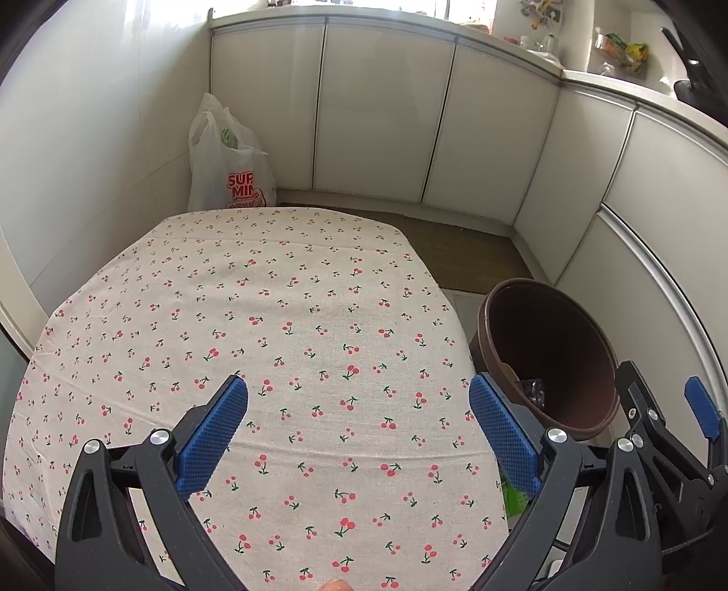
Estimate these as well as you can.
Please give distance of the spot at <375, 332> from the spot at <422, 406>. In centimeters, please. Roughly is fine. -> Looks like 10 centimeters.
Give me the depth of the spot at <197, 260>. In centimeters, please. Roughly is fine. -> 37 centimeters.
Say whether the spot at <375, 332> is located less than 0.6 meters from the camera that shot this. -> yes
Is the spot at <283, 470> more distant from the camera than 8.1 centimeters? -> yes
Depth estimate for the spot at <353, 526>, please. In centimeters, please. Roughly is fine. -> It's roughly 17 centimeters from the lens.
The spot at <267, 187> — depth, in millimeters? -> Looks like 856 millimeters.
